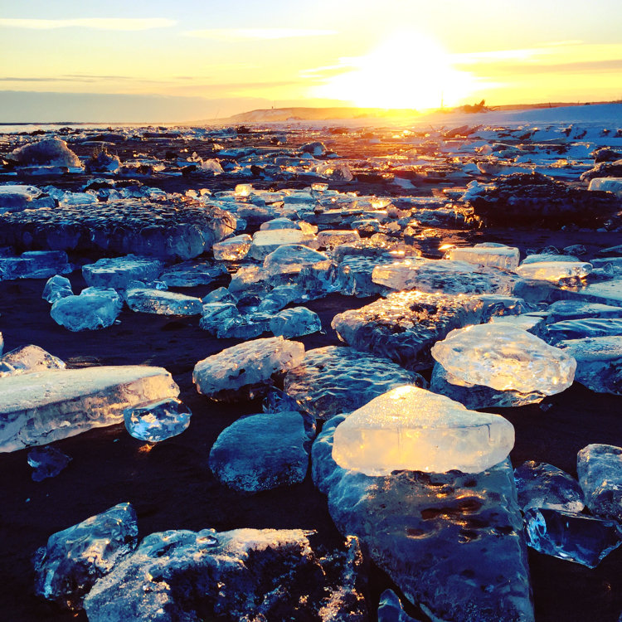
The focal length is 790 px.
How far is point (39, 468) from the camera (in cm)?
149.1
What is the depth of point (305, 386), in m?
1.707
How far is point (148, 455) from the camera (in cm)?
156.2
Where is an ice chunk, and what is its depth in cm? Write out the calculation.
Location: (420, 435)
Edge pixels: (336, 434), (513, 435)
Apparent size = √((513 - 336)² + (435 - 434)²) = 177 px
True size ≈ 29.0 cm
Distance = focal length · true size / apparent size = 790 · 29.0 / 177 = 129.4 cm
